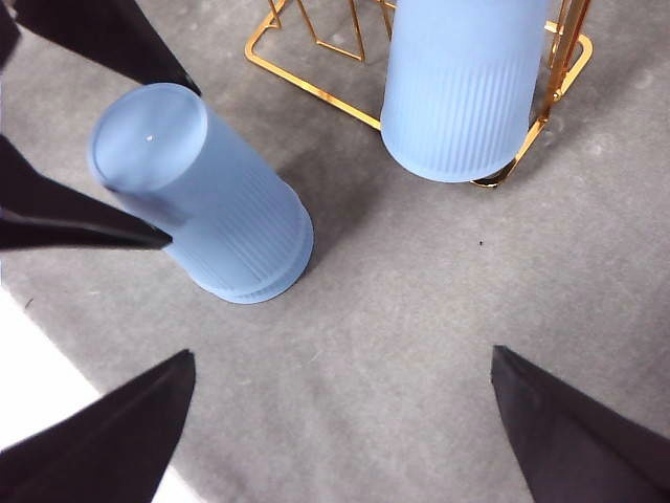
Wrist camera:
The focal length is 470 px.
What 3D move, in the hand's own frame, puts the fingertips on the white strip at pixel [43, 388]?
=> left 0.198 meters, down 0.125 meters and forward 0.154 meters
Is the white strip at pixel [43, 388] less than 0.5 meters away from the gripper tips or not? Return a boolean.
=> true
